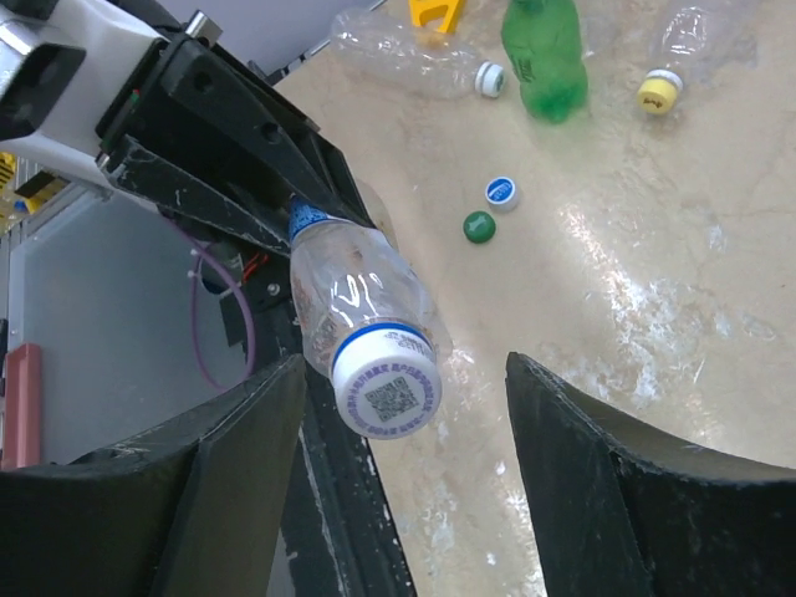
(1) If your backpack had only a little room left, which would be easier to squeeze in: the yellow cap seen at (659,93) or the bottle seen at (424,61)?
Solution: the yellow cap
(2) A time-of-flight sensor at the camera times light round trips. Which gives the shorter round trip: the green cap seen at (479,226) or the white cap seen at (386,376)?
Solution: the white cap
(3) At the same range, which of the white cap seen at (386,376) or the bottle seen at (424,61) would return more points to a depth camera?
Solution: the bottle
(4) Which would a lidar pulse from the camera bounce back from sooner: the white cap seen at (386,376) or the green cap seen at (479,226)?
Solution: the white cap
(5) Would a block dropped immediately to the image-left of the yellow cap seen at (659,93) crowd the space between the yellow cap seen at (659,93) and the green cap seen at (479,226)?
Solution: yes
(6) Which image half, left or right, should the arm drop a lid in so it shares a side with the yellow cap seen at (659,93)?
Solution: right
